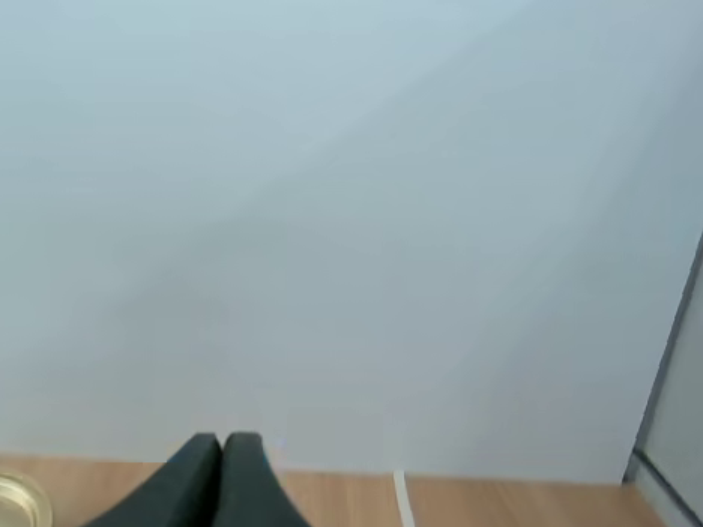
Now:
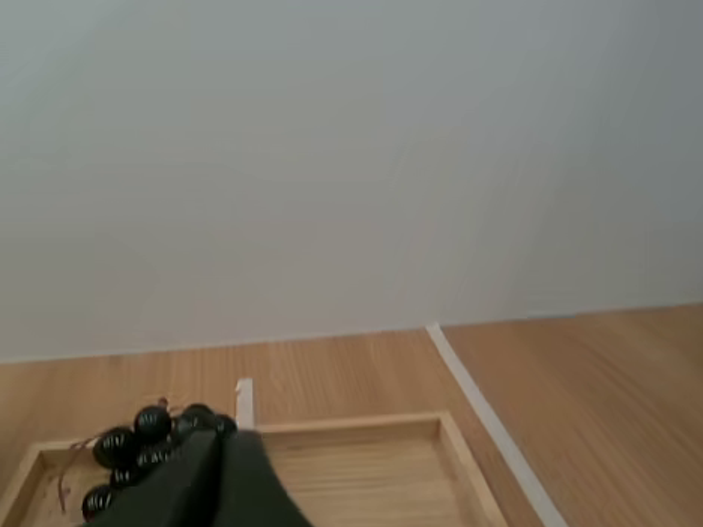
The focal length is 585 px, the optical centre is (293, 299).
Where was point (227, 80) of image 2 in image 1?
[283, 211]
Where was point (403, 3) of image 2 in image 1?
[425, 178]
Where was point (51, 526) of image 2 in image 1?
out of view
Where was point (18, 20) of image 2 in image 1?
[135, 151]
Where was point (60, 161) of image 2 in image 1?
[150, 247]
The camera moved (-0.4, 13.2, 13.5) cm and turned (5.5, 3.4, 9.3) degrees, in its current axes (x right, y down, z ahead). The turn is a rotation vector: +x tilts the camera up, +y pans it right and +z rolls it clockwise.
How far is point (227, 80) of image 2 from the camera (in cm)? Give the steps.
Same point in image 1: (283, 211)
Lens distortion: small
With the camera's turn undone = (283, 211) rotated by (-5.5, -3.4, -9.3) degrees = (239, 273)
Shift in y = 273 - 80 = 193 px
Pixels from centre = 273 - 299 = -26 px
Depth = (focal length * move down - pixels from centre * move ahead) / shift = (585 * 13.2 - (-26) * 13.5) / 193 = (7722 - (-351)) / 193 = 8073 / 193 = 41.8 cm
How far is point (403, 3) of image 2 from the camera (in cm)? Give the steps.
Same point in image 1: (425, 178)
Lens distortion: small
With the camera's turn undone = (425, 178) rotated by (-5.5, -3.4, -9.3) degrees = (371, 220)
Shift in y = 220 - 3 = 217 px
Pixels from centre = 220 - 299 = -79 px
Depth = (focal length * move down - pixels from centre * move ahead) / shift = (585 * 13.2 - (-79) * 13.5) / 217 = (7722 - (-1066.5)) / 217 = 8788.5 / 217 = 40.5 cm
